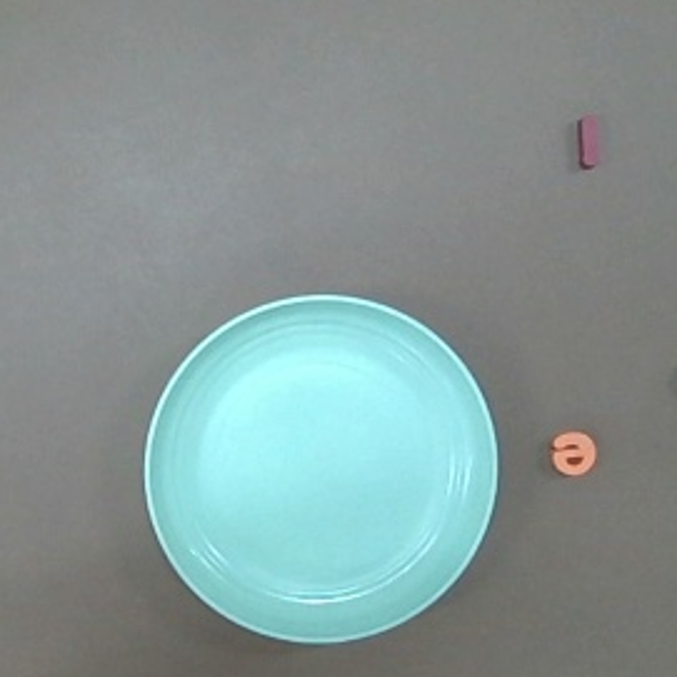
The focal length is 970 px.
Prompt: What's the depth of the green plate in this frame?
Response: 56.1cm

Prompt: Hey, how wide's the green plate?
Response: 19.8cm

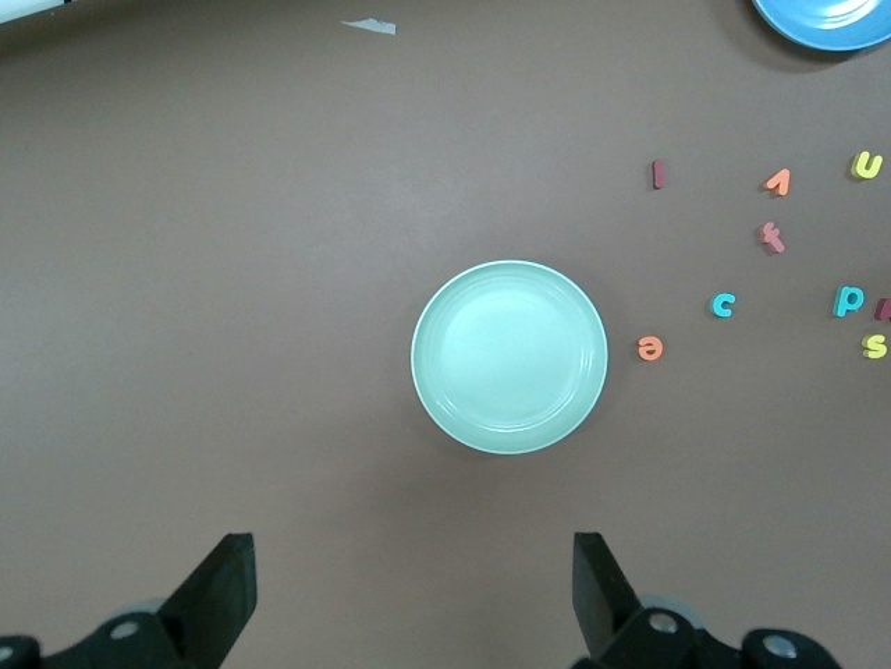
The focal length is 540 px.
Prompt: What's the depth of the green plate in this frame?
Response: 56.1cm

